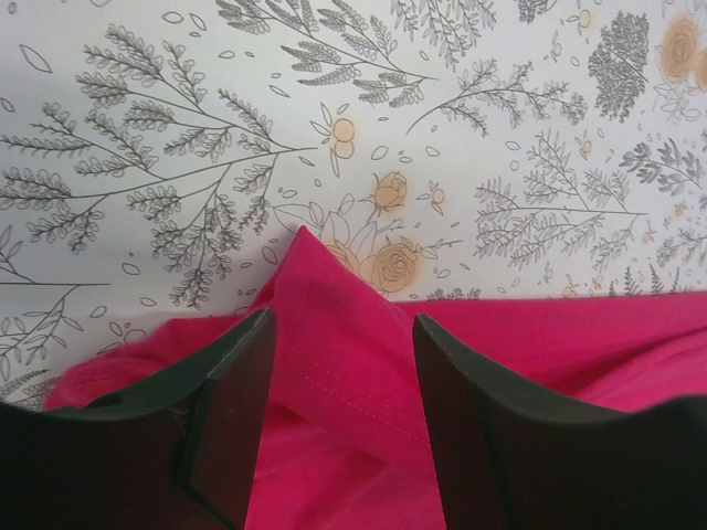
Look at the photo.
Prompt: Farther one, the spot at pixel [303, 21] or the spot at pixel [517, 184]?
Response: the spot at pixel [517, 184]

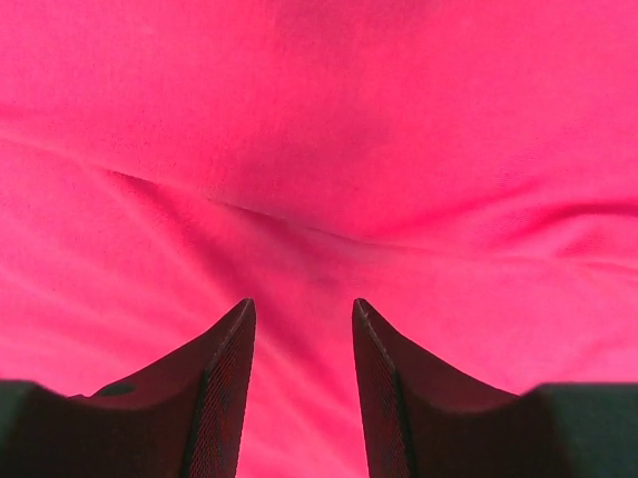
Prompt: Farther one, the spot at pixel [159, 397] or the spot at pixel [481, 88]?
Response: the spot at pixel [481, 88]

